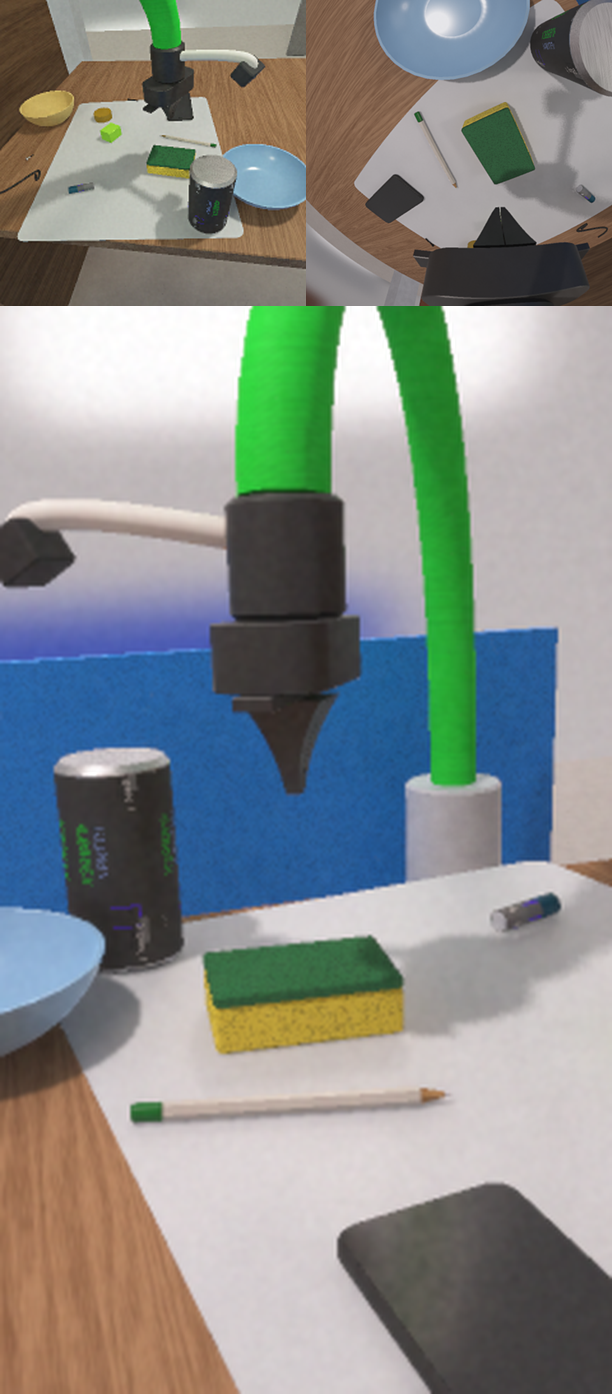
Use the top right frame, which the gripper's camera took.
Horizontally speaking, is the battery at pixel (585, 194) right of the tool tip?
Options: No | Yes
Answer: Yes
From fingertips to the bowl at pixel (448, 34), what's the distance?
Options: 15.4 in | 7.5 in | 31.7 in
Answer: 7.5 in
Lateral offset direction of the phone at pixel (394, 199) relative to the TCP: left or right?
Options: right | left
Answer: left
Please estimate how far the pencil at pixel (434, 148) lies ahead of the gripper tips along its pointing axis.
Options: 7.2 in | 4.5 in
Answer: 4.5 in
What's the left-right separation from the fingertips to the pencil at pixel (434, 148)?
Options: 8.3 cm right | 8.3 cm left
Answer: 8.3 cm left
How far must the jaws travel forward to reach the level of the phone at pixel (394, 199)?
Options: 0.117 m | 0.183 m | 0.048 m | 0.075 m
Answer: 0.117 m
